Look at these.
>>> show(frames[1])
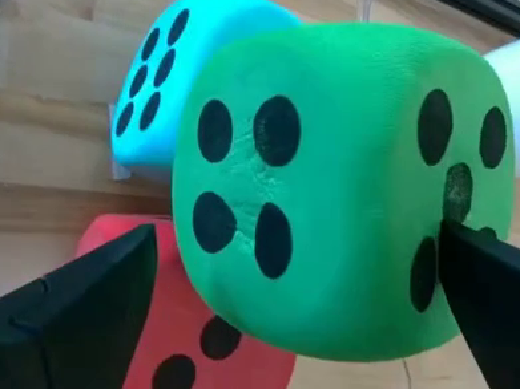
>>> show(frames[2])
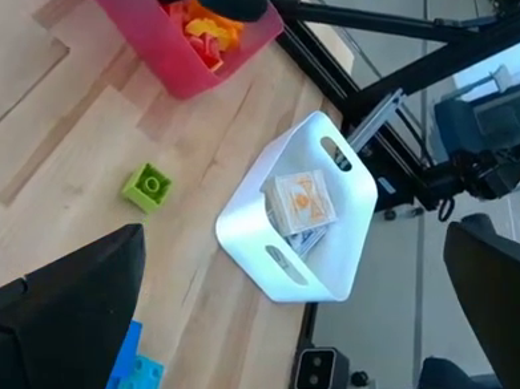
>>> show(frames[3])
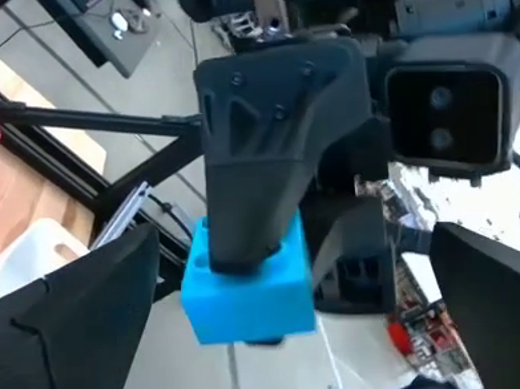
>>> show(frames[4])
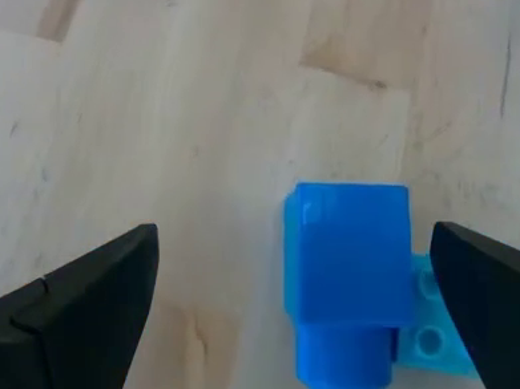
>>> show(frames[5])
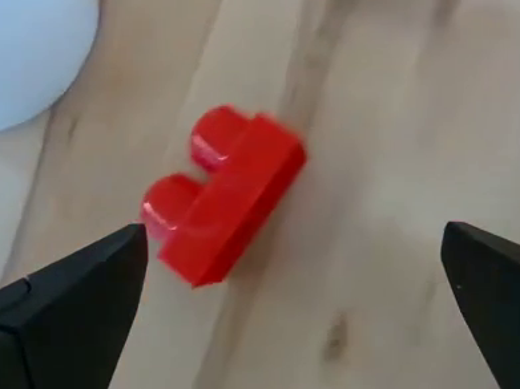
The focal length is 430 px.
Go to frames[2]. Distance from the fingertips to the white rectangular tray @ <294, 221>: 36.6 cm.
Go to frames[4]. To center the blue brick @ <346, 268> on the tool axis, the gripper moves 1.3 cm to the right and 1.0 cm down.
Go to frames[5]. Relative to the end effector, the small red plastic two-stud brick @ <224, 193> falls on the left.
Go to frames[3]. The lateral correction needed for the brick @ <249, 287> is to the left.
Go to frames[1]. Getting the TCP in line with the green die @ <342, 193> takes 0.7 cm to the right and 1.9 cm up.
